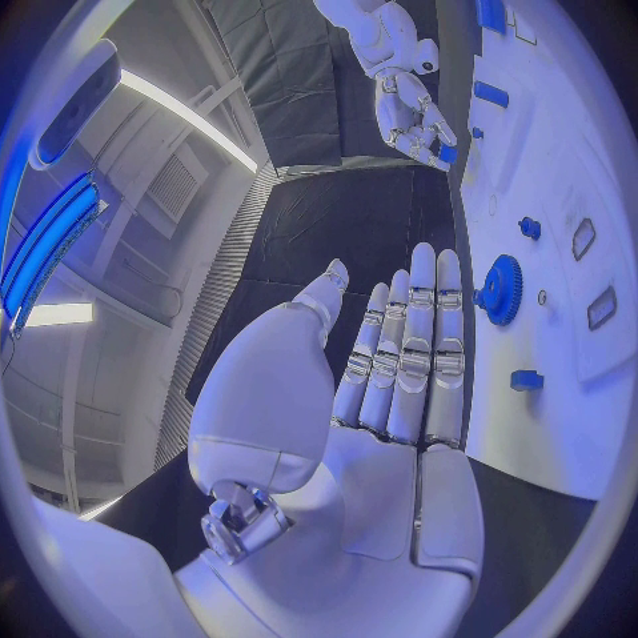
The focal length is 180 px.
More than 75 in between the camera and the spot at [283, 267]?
No.
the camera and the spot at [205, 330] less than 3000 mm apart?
Yes.
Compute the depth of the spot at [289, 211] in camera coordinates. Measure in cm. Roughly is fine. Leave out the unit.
116
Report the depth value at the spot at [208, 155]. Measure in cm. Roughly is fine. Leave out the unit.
170
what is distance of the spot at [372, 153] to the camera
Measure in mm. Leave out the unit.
1035
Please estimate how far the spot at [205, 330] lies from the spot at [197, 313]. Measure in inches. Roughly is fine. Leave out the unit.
9
